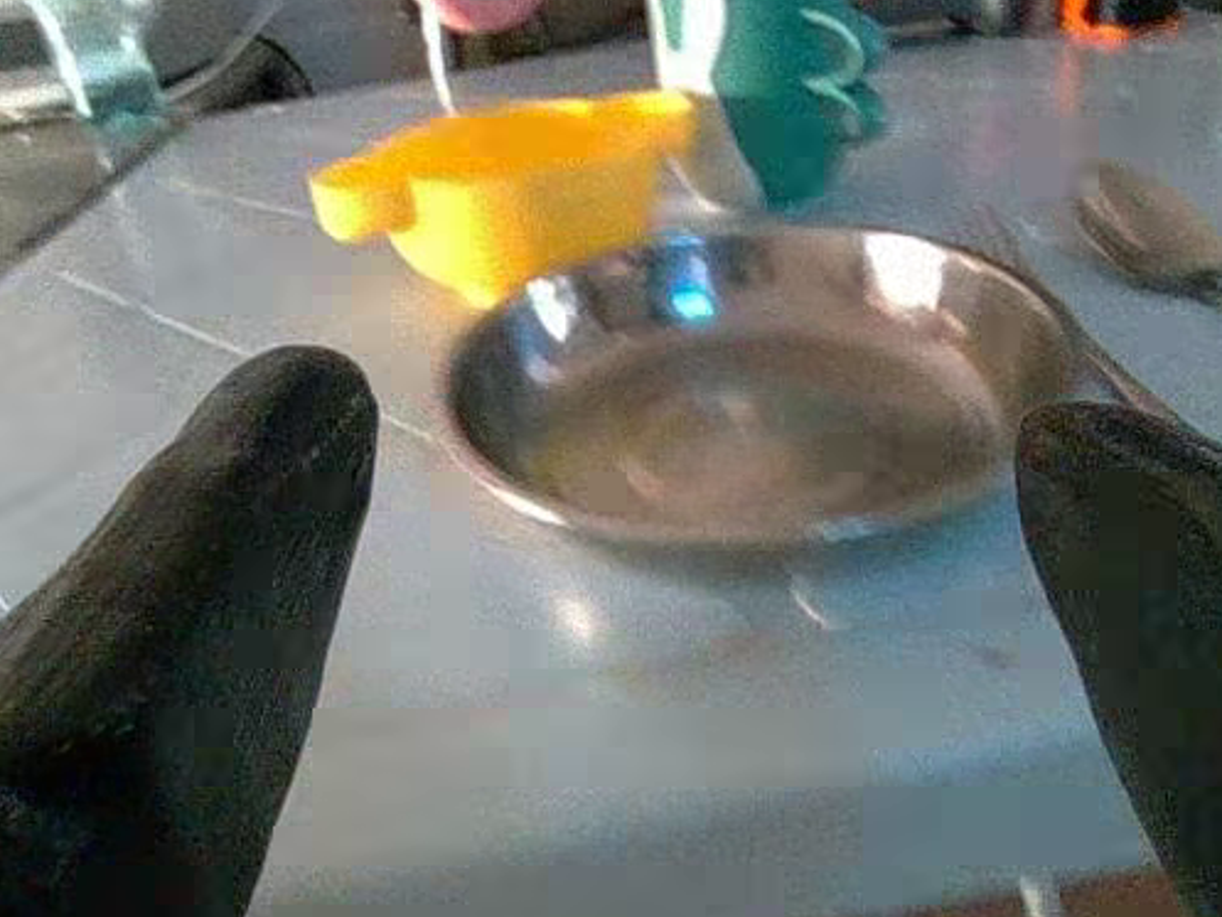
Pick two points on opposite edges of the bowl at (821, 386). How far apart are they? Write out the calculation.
Real size: about 15.3 cm
Endpoints: (448, 402), (1069, 376)
Apparent size = sqrt((1069 - 448)^2 + (402 - 376)^2) = 622 px
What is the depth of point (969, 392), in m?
0.261
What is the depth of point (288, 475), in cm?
7.8
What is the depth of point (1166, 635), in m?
0.076
